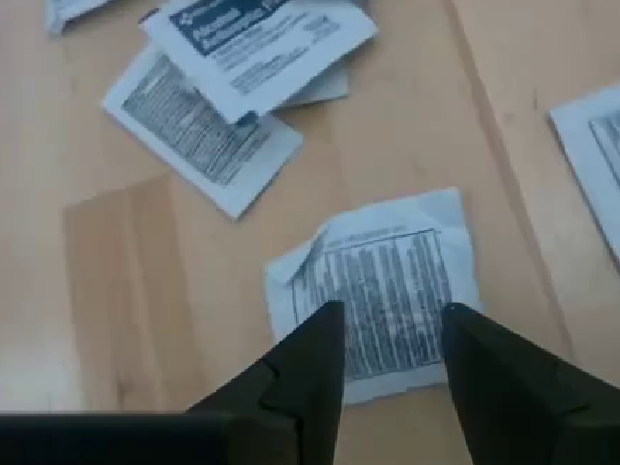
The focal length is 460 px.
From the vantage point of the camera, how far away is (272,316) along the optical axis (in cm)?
12.8

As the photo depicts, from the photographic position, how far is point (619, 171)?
108 millimetres

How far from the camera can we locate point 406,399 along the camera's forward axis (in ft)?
0.371

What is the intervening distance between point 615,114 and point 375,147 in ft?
0.204

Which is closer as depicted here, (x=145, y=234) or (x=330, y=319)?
(x=330, y=319)

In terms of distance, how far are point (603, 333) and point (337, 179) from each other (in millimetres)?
78

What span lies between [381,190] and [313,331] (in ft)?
0.171

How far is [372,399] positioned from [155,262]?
7.5 cm

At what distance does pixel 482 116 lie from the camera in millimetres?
121

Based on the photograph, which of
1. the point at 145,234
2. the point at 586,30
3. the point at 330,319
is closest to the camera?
the point at 330,319

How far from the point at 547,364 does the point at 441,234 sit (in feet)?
0.171

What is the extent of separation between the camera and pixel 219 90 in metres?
0.132

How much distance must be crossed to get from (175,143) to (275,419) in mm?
109

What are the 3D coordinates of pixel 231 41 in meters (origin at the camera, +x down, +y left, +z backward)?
(-0.055, 0.022, -0.136)

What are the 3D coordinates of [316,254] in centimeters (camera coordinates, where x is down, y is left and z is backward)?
(0.6, -0.2, -12.7)

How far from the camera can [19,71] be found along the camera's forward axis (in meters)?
0.172

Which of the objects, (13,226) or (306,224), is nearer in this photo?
(306,224)

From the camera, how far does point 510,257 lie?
11.2 centimetres

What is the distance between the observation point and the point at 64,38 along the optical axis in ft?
0.555

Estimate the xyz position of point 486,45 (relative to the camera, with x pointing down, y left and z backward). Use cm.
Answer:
(-5.2, -4.9, -12.4)

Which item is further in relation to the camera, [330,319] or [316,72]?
[316,72]

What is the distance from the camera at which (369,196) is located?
12.6cm

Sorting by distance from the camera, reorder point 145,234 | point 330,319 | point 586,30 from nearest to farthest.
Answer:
point 330,319
point 586,30
point 145,234
